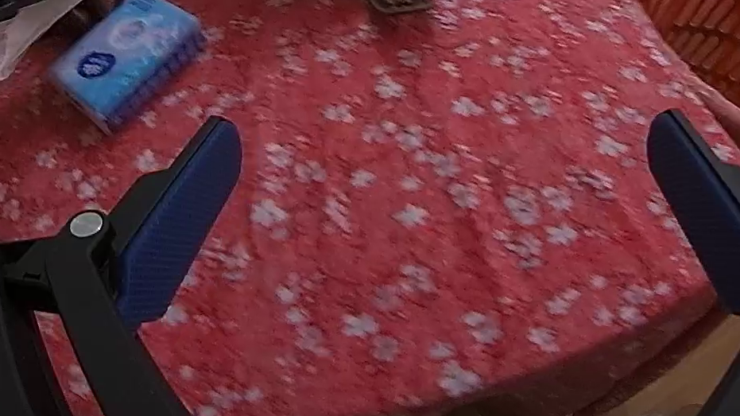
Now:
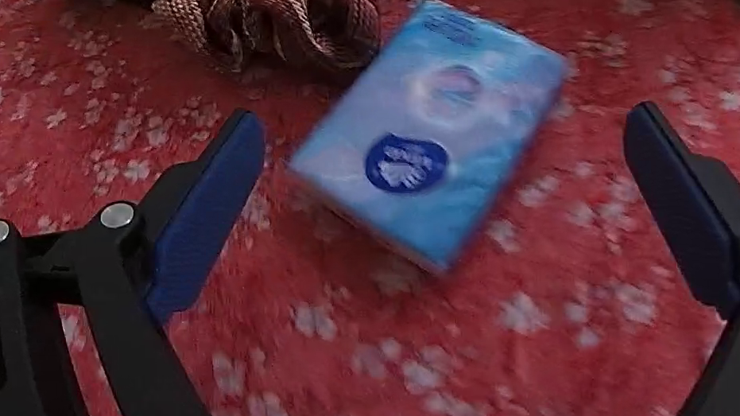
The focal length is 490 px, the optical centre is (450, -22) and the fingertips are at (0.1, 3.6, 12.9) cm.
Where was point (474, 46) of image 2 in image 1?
[149, 11]
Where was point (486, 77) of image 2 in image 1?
[148, 25]
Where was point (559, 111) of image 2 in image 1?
[202, 56]
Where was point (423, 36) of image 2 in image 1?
[128, 8]
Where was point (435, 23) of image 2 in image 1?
[136, 1]
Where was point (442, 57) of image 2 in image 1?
[132, 17]
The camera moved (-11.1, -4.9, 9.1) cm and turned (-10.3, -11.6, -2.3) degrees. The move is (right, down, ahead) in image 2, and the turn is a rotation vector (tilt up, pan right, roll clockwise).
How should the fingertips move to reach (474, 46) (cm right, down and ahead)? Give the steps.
Match in image 1: (149, 11)
Lens distortion: too large to triangulate
Depth ≈ 15.2 cm
Right of the camera = (x − centre x) × depth / focal length = (474 − 450) × 15.2 / 490 = 0.7 cm
Down from the camera = (y − centre y) × depth / focal length = (46 − (-22)) × 15.2 / 490 = 2.1 cm
Offset = (right, down, depth) − fingertips = (0.7, 2.1, 15.2) − (0.1, 3.6, 12.9) = (0.6, -1.5, 2.3) cm
Would closing now pinch that exact spot? no
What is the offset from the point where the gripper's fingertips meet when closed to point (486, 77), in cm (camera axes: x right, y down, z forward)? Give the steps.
Match in image 1: (148, 25)
Lens distortion: too large to triangulate
Depth ≈ 14.4 cm
Right of the camera = (x − centre x) × depth / focal length = (486 − 450) × 14.4 / 490 = 1.1 cm
Down from the camera = (y − centre y) × depth / focal length = (77 − (-22)) × 14.4 / 490 = 2.9 cm
Offset = (right, down, depth) − fingertips = (1.1, 2.9, 14.4) − (0.1, 3.6, 12.9) = (1.0, -0.7, 1.5) cm
Would closing now pinch that exact spot? no
